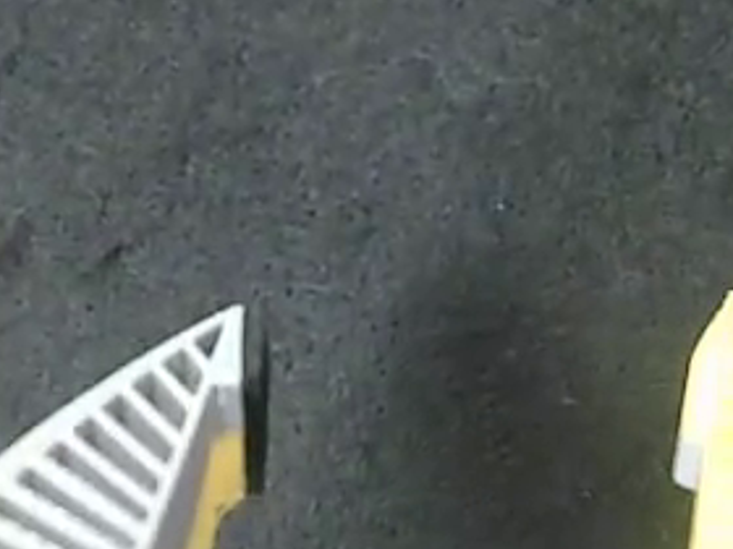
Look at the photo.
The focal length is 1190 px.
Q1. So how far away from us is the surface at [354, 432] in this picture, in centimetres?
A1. 15.7 centimetres.

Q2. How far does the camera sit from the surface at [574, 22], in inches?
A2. 6.2 inches.

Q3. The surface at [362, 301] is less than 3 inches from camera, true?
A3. No.

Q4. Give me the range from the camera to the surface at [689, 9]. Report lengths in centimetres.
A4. 15.6 centimetres.

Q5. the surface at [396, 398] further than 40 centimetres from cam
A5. No.

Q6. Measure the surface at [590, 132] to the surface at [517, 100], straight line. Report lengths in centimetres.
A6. 1.0 centimetres.

